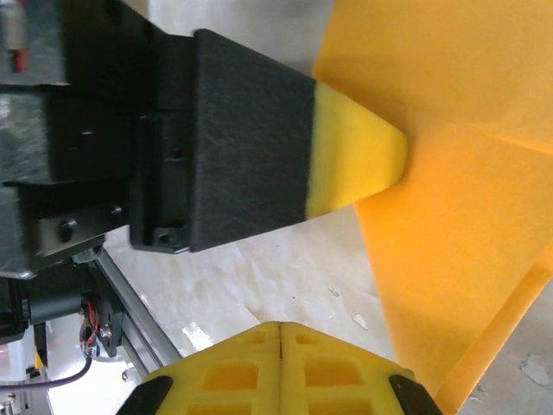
**Give me the depth of the spot at pixel (x=276, y=15). Give it in m.**
Roughly 0.147 m.

**Give me the depth of the spot at pixel (x=291, y=28). Give it in m.**
Roughly 0.142 m.

**Give me the depth of the spot at pixel (x=492, y=200). Give it in m.**
Roughly 0.095 m.

